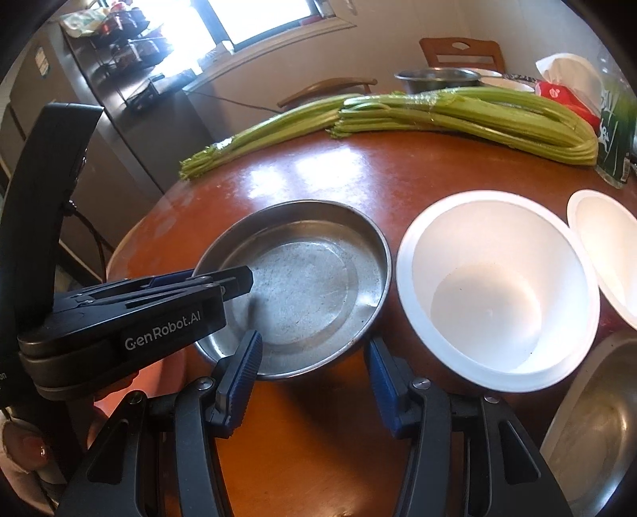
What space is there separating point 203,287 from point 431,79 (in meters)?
0.43

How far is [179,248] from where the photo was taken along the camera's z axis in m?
0.30

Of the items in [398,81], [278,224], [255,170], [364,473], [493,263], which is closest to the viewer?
[364,473]

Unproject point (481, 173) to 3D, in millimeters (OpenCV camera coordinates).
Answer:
(175, -103, 197)

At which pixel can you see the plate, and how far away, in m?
(306, 286), 0.162 m

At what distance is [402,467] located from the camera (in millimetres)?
91

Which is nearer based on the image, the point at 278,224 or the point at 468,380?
the point at 468,380

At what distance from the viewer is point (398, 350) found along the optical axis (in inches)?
5.26

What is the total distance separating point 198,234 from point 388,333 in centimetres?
27.5

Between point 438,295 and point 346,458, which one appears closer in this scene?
point 346,458

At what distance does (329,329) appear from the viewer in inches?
5.44

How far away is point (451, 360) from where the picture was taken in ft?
0.24

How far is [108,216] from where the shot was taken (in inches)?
29.62

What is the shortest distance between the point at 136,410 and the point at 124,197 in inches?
38.29

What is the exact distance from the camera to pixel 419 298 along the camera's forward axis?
0.10m

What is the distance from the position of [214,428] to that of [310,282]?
11.5cm

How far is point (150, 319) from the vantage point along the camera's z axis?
0.206ft

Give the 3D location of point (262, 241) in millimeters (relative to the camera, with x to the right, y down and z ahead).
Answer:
(-42, -24, 192)

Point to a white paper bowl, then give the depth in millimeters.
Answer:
(497, 290), 123 millimeters
